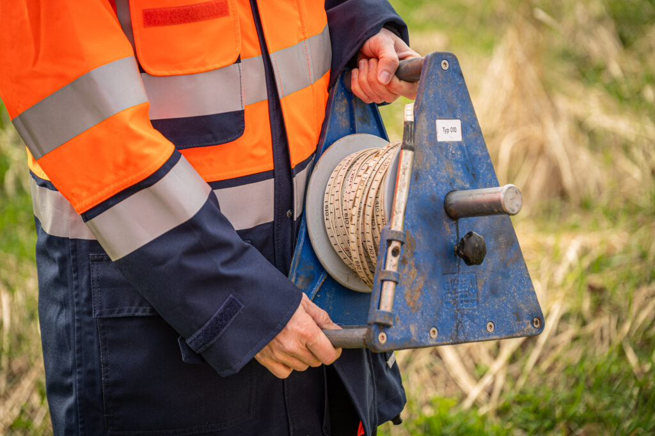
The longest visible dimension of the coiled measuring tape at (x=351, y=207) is 186 mm.
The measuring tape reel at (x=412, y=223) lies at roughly 1012 mm from the camera.
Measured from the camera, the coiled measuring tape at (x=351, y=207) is 1136 mm away.
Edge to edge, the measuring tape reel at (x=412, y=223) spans 257 mm.
